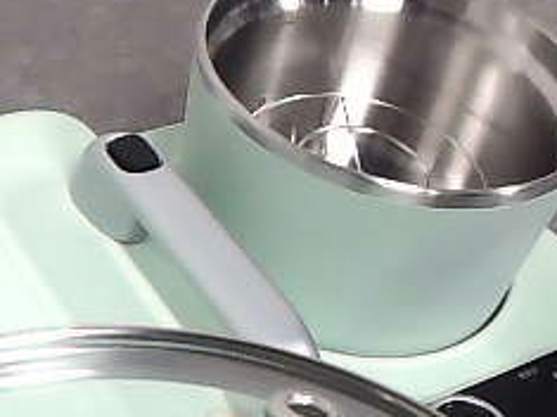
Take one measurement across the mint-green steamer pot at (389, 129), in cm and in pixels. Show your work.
True span ≈ 14.0 cm
Edges: (189, 108), (554, 209)
Span in pixels = sqrt((554 - 189)^2 + (209 - 108)^2) = 379 px
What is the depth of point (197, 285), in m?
0.36
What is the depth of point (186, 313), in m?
0.38
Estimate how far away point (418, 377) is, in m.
0.42
